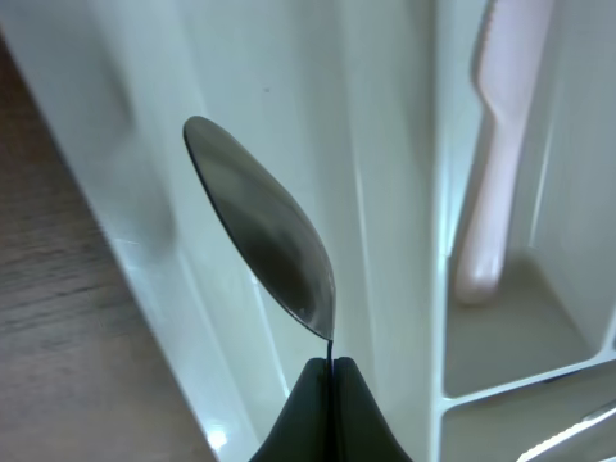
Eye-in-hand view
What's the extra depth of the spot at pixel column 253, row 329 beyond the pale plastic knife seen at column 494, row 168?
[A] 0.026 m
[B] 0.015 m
[A]
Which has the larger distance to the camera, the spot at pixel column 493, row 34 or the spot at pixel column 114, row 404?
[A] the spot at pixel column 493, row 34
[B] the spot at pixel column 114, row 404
[B]
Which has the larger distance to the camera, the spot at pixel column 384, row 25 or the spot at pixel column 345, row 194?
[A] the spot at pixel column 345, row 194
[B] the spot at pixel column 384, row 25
[A]
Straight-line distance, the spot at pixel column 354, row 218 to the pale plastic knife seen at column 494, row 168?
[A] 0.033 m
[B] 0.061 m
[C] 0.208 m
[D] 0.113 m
[B]
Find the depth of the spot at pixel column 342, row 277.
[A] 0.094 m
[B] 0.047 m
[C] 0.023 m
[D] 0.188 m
[D]
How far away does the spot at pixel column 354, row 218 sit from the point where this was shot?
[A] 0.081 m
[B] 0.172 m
[B]
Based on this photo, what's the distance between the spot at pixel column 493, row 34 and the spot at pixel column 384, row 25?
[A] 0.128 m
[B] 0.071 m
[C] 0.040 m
[C]
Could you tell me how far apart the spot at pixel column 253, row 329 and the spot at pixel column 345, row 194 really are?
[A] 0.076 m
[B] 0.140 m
[A]
